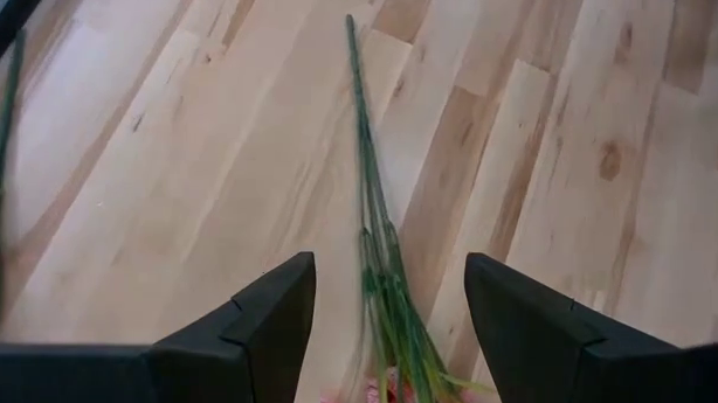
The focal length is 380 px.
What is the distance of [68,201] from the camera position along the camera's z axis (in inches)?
10.50

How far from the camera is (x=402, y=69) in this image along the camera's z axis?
319mm

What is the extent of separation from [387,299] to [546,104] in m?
0.22

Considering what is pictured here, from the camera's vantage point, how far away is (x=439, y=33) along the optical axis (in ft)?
1.08

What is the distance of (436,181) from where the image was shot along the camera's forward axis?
0.30 meters

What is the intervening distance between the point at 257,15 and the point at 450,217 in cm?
22.8

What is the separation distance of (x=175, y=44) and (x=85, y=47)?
0.07 metres

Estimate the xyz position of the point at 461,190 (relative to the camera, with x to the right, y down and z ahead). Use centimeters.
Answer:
(8.2, -0.8, 30.4)

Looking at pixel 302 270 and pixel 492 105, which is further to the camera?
pixel 492 105

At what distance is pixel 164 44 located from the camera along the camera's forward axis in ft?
0.98

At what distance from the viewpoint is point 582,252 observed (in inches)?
12.07

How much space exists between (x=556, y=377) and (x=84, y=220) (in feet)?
1.00

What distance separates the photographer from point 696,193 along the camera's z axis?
1.084ft

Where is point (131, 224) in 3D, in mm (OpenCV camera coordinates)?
(-162, 17, 269)

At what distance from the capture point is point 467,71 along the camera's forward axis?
32.6 centimetres

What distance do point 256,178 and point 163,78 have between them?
107 millimetres

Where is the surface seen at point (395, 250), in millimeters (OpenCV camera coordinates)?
(28, 37, 287)

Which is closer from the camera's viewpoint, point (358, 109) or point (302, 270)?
point (302, 270)

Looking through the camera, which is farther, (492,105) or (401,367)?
(492,105)

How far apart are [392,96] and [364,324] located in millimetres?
182

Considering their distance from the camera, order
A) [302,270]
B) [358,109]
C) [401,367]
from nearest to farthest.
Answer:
[302,270] < [401,367] < [358,109]

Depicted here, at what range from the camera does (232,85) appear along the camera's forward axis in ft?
0.98

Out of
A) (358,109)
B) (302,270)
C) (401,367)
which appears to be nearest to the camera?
(302,270)
